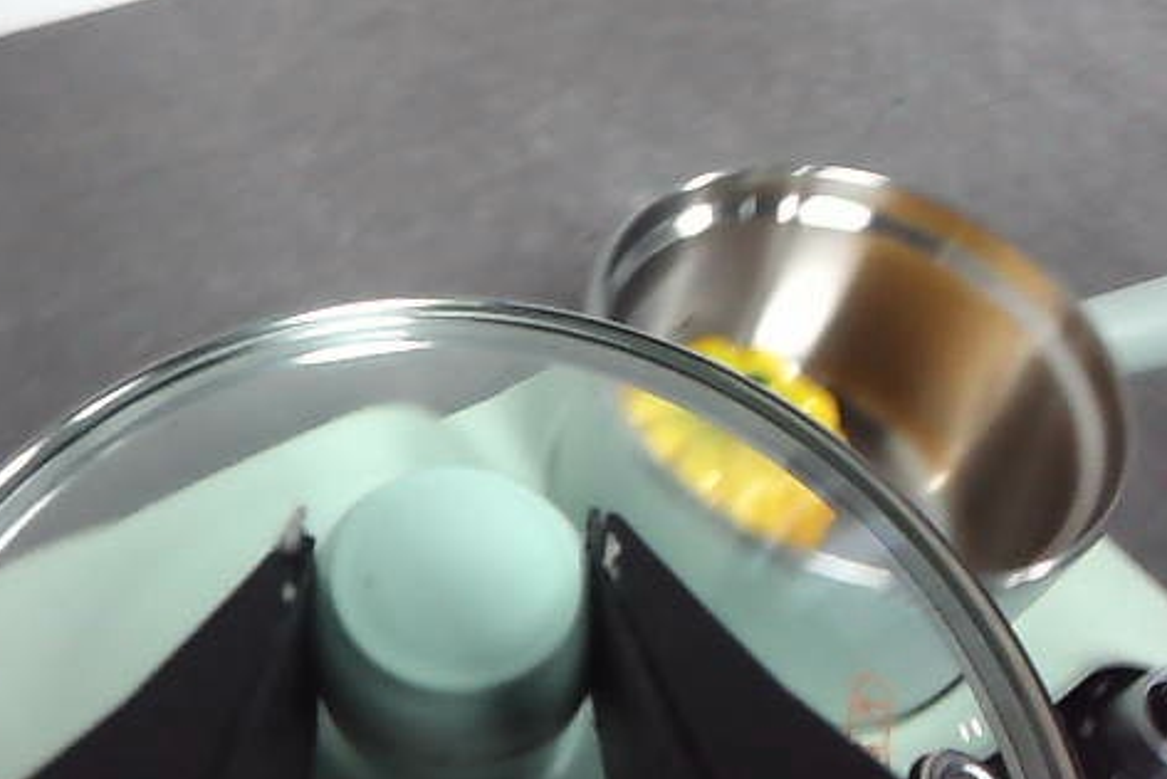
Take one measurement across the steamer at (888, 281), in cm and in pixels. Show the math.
Actual span ~ 13.9 cm
Opposite edges: (734, 170), (1125, 453)
Span in the image = sqrt((1125 - 734)**2 + (453 - 170)**2) = 483 px
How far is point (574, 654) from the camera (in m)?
0.108
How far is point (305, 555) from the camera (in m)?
0.112
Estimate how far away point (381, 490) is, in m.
0.117
